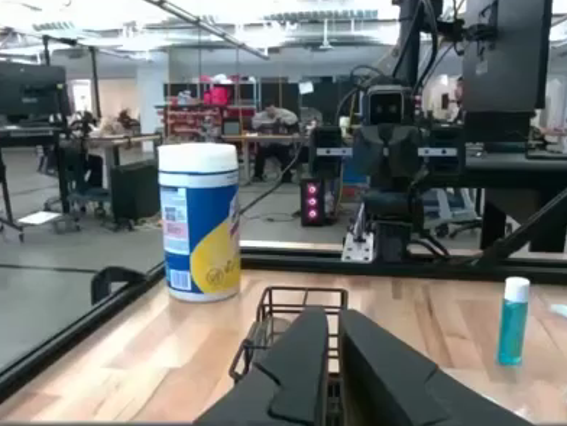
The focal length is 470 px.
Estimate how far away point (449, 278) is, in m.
0.593
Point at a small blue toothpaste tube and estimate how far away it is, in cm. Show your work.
Location: (514, 312)
Edges: (509, 363), (517, 277)
Size in pixels = √((517 - 509)² + (363 - 277)²) = 86 px
True size ≈ 7.7 cm
Distance = focal length × true size / size in pixels = 470 × 7.7 / 86 = 42.1 cm
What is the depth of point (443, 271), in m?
0.595
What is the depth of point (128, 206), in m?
3.618
